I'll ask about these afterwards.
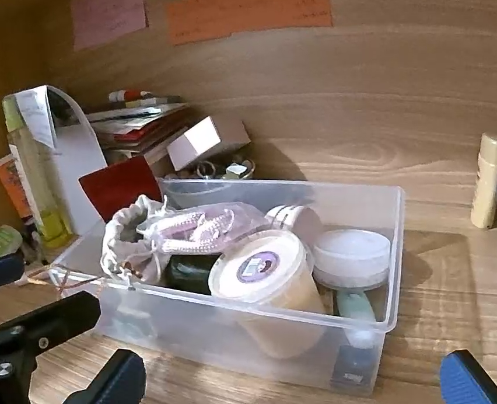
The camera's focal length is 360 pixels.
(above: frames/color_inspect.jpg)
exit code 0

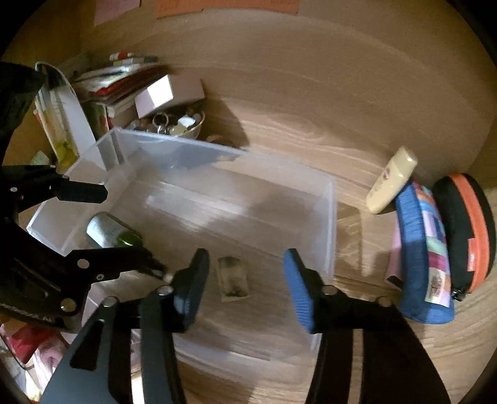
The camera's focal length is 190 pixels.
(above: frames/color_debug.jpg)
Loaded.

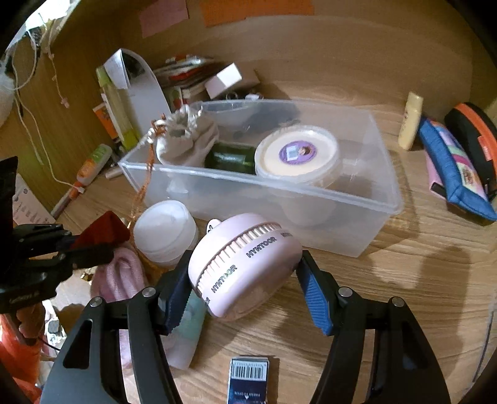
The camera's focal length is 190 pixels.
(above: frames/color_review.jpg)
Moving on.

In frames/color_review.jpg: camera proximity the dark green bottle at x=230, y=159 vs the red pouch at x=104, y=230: red pouch
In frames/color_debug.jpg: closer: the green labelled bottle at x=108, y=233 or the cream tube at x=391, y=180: green labelled bottle
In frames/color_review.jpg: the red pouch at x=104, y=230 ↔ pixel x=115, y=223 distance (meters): 0.01
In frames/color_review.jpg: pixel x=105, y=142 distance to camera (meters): 0.36
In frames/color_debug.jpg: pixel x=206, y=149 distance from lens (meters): 0.17
